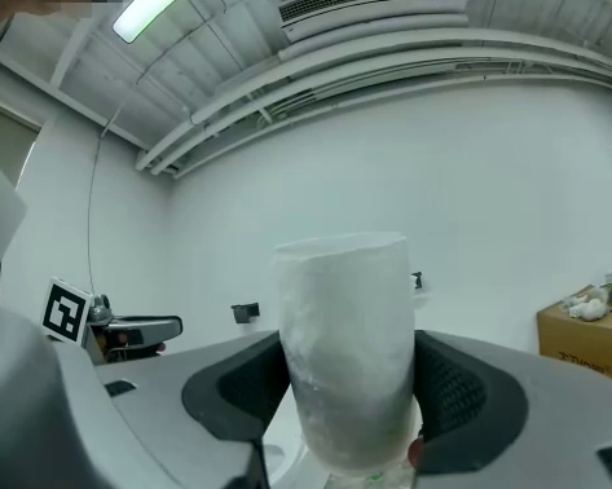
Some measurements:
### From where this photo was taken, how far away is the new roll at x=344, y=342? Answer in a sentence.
The estimated depth of the new roll at x=344, y=342 from the camera is 79 mm.

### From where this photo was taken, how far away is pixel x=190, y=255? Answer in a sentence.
The estimated depth of pixel x=190, y=255 from the camera is 1884 mm.

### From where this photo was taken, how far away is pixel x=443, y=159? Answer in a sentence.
The estimated depth of pixel x=443, y=159 from the camera is 1065 mm.

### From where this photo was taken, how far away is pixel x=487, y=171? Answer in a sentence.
The estimated depth of pixel x=487, y=171 from the camera is 925 mm.

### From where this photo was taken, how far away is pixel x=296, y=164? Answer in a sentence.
The estimated depth of pixel x=296, y=164 from the camera is 1522 mm.

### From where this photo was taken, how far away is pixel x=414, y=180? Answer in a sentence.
The estimated depth of pixel x=414, y=180 from the camera is 1136 mm.

